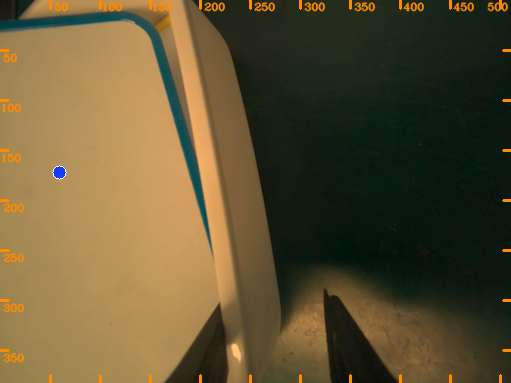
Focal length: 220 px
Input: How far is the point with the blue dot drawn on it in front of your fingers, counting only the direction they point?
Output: 6.3 centimetres forward.
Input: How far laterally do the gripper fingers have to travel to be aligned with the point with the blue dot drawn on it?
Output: Around 13.2 centimetres to the left.
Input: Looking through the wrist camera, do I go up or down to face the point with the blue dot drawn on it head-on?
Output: Nudge it up.
